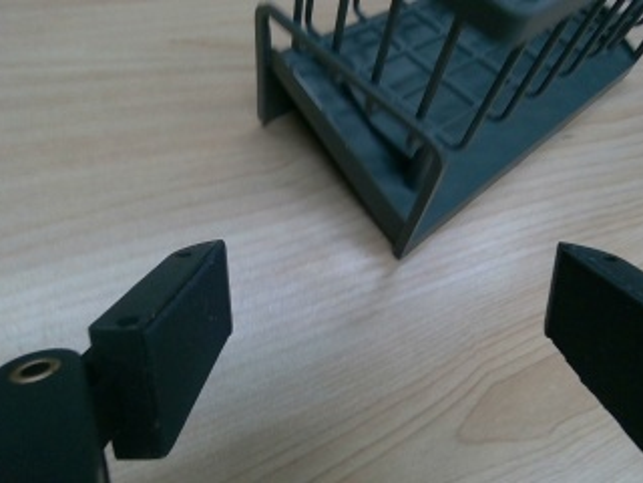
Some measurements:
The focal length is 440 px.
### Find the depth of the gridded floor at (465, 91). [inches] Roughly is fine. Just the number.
7

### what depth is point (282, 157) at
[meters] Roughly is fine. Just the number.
0.20

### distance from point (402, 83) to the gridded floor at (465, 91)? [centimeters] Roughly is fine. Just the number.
3

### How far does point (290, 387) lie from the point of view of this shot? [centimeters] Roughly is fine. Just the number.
15

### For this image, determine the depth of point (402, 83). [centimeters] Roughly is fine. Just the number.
18

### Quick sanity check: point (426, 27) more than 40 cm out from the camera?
Nope.

